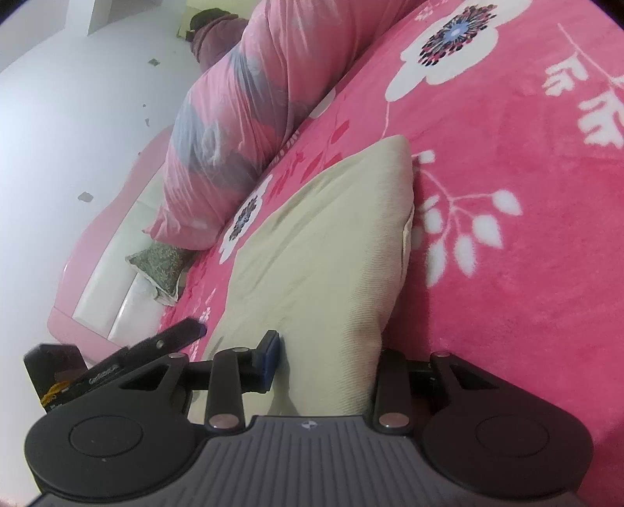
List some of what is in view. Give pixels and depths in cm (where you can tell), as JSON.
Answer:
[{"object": "green patterned cushion", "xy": [156, 269], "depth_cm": 98.6}, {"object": "white headboard", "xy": [117, 304], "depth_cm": 101.9}, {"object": "beige cloth", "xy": [332, 254]}]

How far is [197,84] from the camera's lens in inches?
23.93

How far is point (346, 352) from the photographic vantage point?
0.295ft

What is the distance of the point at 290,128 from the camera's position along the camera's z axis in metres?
0.66

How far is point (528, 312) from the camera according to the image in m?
0.07

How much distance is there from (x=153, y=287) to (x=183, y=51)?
1842 mm

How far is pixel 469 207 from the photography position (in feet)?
0.40

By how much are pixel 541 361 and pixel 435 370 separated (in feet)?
0.12

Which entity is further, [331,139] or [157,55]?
[157,55]

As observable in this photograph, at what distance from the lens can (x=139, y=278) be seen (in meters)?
1.09

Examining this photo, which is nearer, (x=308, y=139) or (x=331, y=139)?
(x=331, y=139)

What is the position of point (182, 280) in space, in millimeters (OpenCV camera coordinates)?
(-451, 38, 971)

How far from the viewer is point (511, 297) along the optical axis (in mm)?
84

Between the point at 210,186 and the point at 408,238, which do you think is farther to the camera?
the point at 210,186

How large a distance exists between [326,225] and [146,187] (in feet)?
4.54

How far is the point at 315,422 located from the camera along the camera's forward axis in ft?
0.20

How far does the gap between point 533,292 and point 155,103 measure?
6.479 ft

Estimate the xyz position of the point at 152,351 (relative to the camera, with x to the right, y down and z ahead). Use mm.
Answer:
(-118, 62, 191)
